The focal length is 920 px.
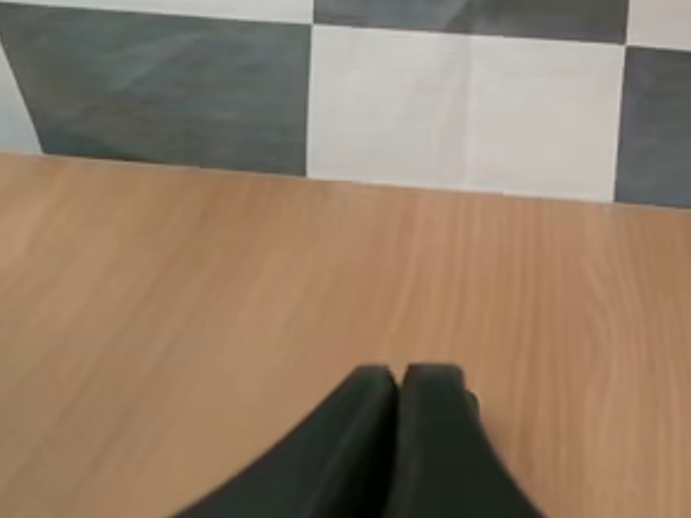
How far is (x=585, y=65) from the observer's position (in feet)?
1.414

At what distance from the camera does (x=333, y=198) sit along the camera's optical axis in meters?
0.462

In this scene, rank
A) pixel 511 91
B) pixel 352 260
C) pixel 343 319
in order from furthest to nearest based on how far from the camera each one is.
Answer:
pixel 511 91 > pixel 352 260 > pixel 343 319

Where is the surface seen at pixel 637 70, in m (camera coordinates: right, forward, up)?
(0.140, 0.424, 0.091)

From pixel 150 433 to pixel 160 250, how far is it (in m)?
0.114

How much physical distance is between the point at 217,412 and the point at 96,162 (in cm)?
20.5

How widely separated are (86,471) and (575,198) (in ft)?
0.840

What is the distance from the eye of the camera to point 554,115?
1.458 feet

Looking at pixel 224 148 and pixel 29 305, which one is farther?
pixel 224 148

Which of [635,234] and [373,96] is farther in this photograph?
[373,96]

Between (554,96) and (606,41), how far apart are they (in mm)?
37

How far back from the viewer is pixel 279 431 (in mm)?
333

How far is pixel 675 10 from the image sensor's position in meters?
0.405

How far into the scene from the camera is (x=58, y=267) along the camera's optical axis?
42.2 centimetres

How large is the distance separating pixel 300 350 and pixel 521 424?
91 millimetres

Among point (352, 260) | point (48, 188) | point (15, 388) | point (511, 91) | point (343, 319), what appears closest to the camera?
point (15, 388)

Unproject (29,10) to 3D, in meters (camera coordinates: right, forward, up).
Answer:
(-0.157, 0.483, 0.126)

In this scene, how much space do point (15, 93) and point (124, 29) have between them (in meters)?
0.074

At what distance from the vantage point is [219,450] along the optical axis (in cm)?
32.8

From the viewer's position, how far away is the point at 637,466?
309 mm

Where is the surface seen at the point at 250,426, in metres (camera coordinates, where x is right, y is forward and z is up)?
(-0.031, 0.336, -0.057)

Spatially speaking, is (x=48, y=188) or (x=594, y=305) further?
(x=48, y=188)

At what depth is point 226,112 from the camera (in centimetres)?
48.0
